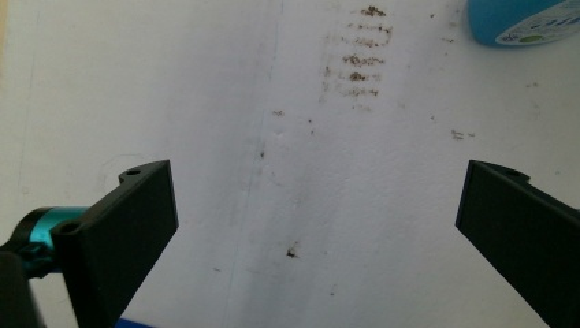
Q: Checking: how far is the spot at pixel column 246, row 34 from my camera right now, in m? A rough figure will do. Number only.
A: 0.21
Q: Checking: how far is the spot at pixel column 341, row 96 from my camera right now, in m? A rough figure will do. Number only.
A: 0.21
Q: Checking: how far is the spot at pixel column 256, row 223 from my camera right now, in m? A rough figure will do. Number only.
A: 0.22
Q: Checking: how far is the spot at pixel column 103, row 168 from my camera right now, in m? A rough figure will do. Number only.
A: 0.22
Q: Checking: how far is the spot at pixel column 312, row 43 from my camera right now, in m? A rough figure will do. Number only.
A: 0.21
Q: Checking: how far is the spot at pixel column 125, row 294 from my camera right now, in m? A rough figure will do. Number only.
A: 0.07
